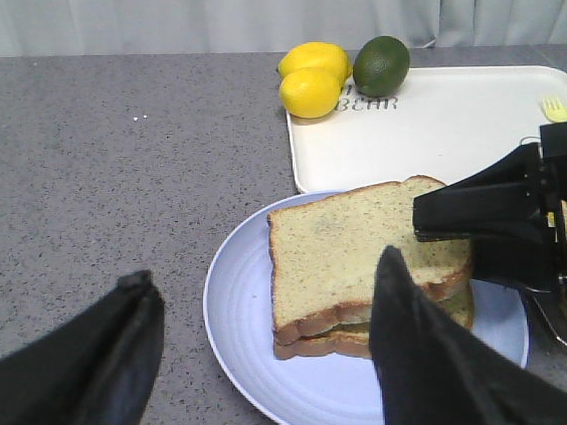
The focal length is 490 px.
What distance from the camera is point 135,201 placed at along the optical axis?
472mm

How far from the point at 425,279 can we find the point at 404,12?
51.8 cm

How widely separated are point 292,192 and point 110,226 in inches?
6.80

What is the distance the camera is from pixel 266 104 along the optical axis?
613 mm

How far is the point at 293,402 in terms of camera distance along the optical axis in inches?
12.47

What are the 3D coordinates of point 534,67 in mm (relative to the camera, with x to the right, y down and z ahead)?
(338, -195, 668)

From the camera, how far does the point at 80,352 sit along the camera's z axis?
78 millimetres

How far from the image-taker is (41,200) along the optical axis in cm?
47.1

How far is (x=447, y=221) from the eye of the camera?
0.922 feet

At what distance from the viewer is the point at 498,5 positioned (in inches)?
28.10

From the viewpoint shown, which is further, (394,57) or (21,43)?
(21,43)

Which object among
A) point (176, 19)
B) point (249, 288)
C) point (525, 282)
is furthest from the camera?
point (176, 19)

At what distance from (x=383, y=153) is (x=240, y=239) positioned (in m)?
0.215

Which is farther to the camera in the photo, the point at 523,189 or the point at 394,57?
the point at 394,57

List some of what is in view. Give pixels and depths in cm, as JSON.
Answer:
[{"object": "plate", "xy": [247, 311], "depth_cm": 36.9}, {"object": "green fruit", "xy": [382, 63], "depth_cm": 58.5}]

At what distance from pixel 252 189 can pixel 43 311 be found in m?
0.212

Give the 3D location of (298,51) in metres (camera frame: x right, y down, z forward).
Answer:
(0.018, -0.195, 0.594)

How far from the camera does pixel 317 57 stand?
1.904ft
